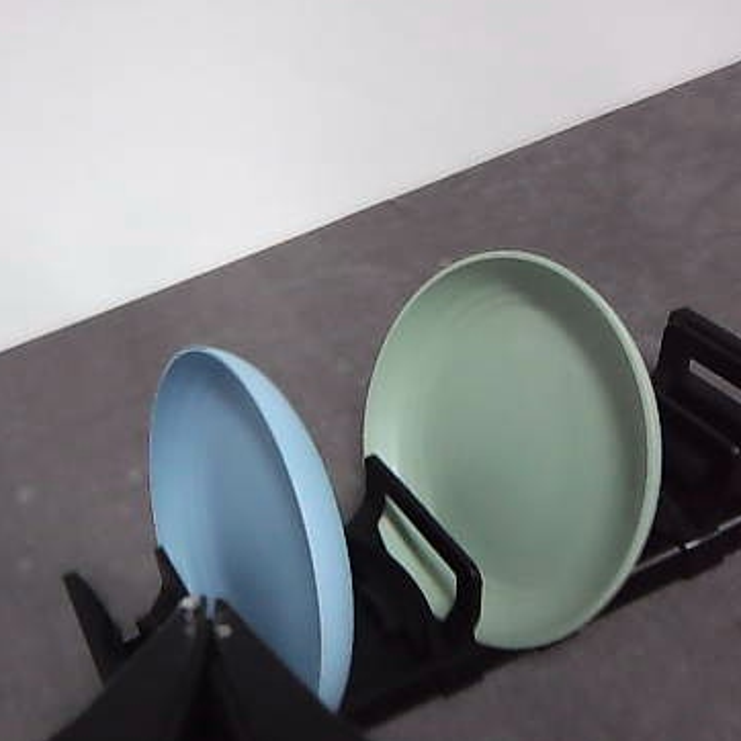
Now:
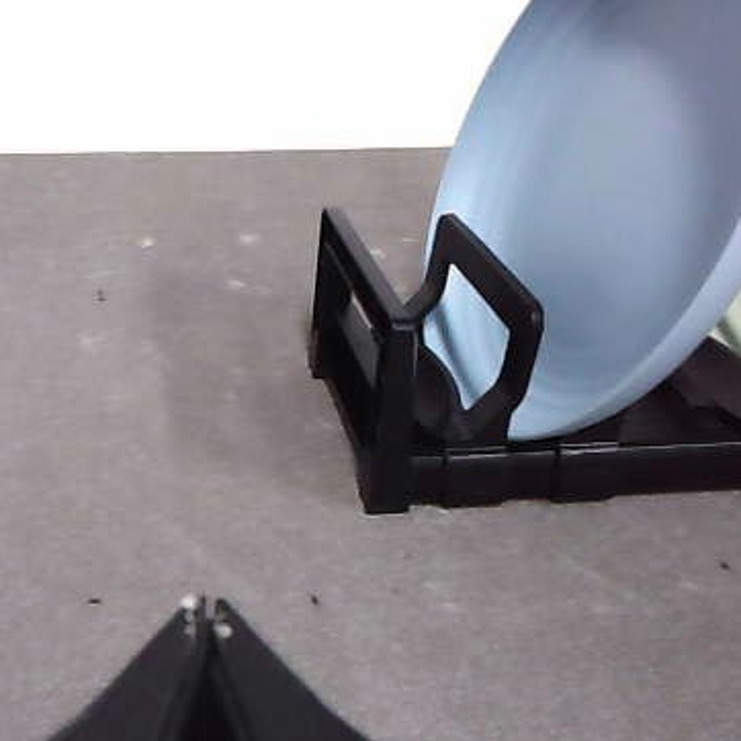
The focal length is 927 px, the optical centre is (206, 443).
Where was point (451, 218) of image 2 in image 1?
[158, 548]
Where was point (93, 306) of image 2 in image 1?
out of view
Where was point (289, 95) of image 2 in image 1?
[18, 293]
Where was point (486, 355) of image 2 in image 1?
hidden
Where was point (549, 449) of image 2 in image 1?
hidden
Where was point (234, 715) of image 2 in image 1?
on the gripper
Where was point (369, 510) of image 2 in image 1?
out of view
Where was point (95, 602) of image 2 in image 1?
out of view
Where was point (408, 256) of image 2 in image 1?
hidden
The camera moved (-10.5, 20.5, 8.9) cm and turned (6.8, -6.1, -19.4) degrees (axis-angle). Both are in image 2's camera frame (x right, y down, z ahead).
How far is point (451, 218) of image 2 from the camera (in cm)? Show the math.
Same point in image 1: (158, 548)
Lens distortion: small
Corrected for the turn = (158, 548) rotated by (-6.8, 6.1, 19.4) degrees = (204, 653)
Disparity in y = 653 − 218 = 435 px
Pixels from centre = 653 − 443 = 210 px
Depth = (focal length × move down − pixels from centre × move ahead) / disparity = (927 × 20.5 − 210 × 8.9) / 435 = (19003.5 − 1869) / 435 = 17134.5 / 435 = 39.4 cm
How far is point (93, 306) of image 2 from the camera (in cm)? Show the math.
Same point in image 1: out of view, so can't triangulate
Estimated depth ≈ 48.7 cm
